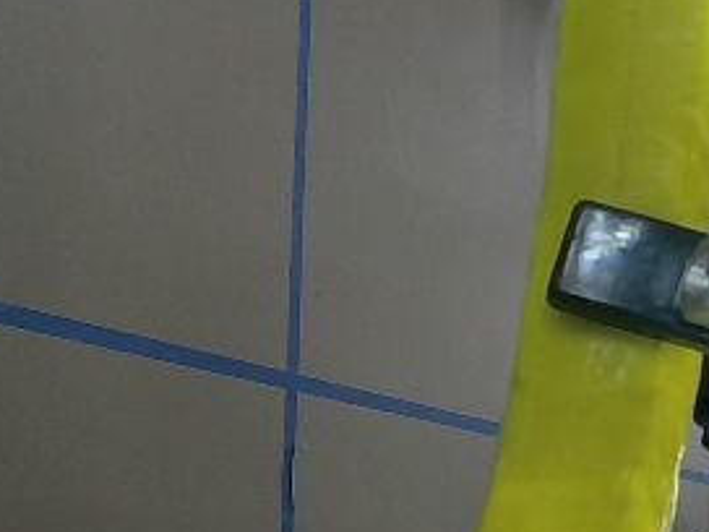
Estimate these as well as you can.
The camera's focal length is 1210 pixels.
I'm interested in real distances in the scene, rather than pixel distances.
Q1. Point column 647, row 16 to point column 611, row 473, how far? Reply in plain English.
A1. Best guess: 9.1 centimeters.

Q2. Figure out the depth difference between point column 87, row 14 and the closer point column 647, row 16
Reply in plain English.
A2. The gap is 36.3 centimeters.

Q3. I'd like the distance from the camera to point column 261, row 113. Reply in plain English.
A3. 70.8 centimeters.

